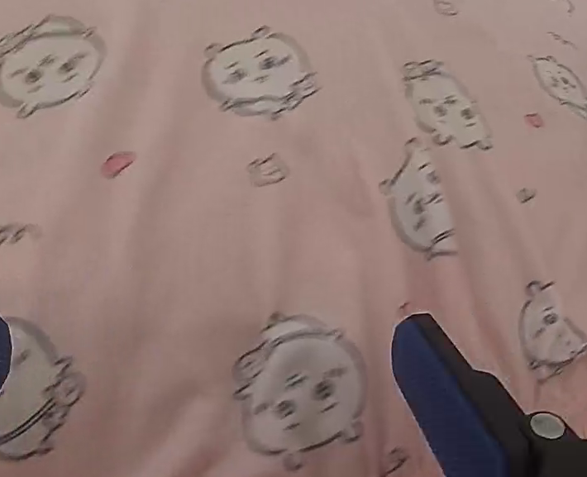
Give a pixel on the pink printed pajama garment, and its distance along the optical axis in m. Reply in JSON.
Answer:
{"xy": [174, 121], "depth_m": 0.151}

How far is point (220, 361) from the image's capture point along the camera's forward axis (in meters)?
0.129

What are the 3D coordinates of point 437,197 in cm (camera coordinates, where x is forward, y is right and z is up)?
(17.0, 5.0, 1.3)

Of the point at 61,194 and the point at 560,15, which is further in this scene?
the point at 560,15

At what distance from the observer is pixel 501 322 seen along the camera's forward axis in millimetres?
161

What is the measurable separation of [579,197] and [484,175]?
58 millimetres

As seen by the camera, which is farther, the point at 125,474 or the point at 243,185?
the point at 243,185

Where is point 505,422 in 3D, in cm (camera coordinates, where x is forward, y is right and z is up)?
(7.9, 3.8, -3.2)

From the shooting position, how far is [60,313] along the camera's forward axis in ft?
0.395

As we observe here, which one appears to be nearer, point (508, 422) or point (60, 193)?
point (508, 422)

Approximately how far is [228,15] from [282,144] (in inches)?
2.33

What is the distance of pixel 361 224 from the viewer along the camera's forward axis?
6.17 inches

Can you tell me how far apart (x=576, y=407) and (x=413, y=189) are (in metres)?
0.104

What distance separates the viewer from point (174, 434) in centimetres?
11.9

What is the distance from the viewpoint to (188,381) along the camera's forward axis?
125mm

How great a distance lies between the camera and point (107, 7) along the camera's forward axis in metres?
0.162

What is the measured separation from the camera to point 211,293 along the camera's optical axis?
0.135 meters

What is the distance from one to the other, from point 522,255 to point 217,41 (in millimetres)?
136
